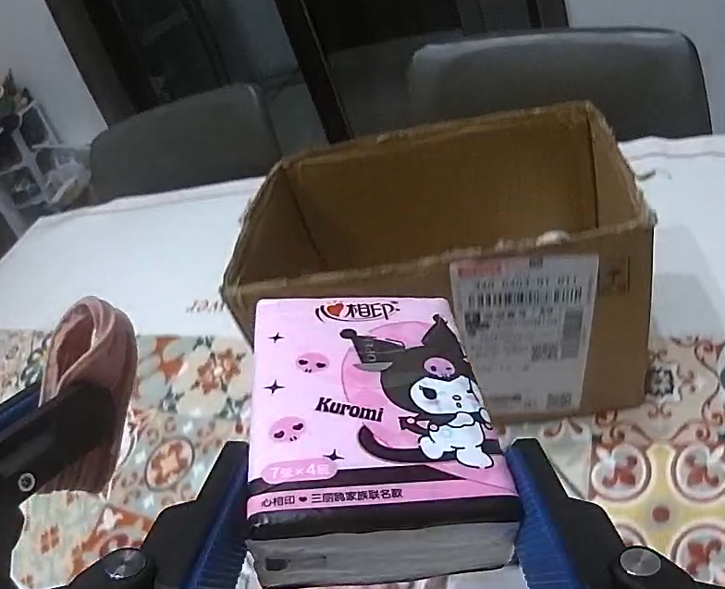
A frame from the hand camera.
| foreground pick, the spot at [43, 541] vs the spot at [109, 21] | the spot at [43, 541] |
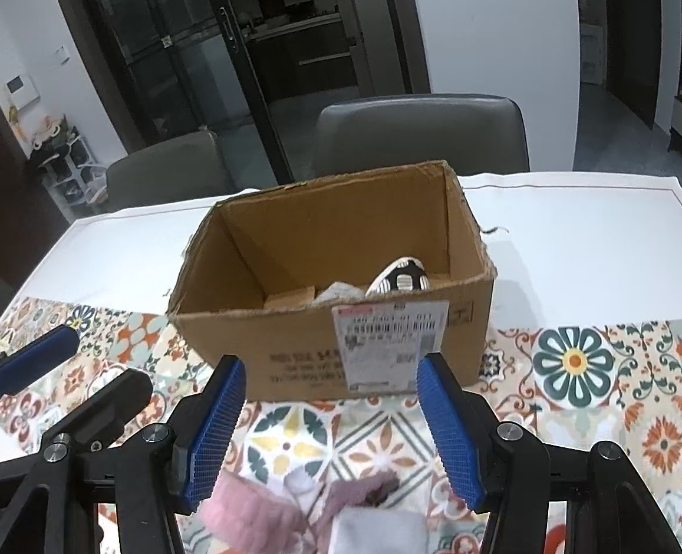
| foreground pick, the spot at [89, 181] vs the spot at [533, 483] | the spot at [533, 483] |
